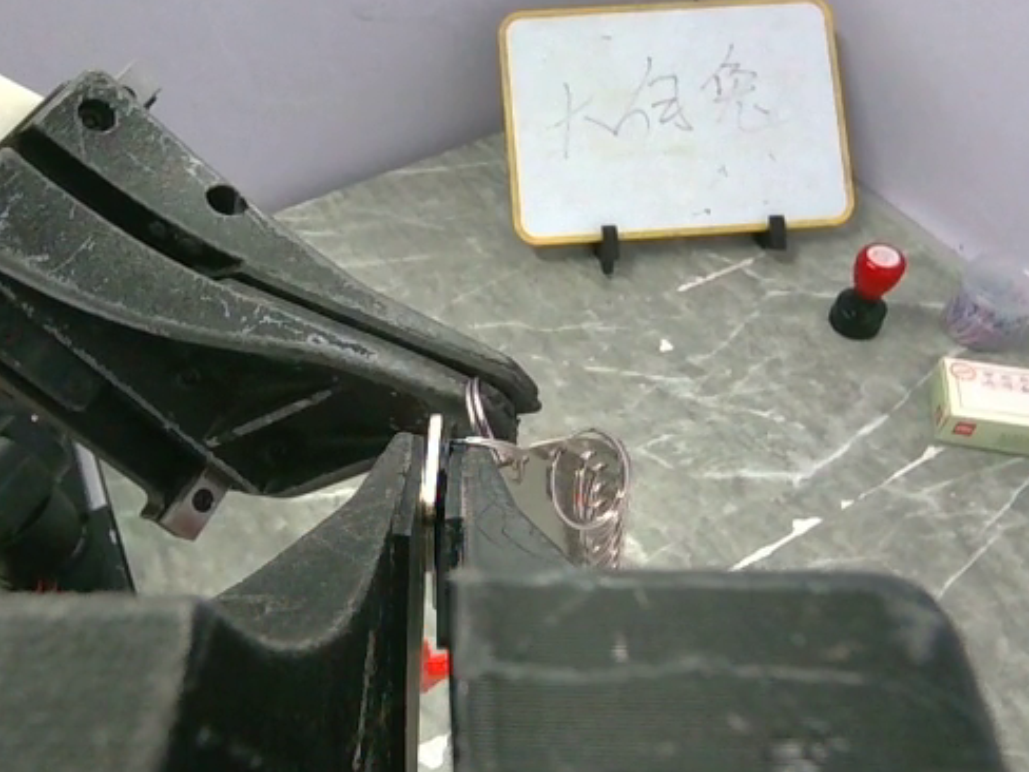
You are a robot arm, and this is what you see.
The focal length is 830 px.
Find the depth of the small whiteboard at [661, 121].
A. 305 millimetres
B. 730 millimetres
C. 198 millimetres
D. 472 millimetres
B.

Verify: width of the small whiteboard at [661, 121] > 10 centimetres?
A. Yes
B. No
A.

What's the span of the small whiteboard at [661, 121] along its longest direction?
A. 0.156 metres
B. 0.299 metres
B.

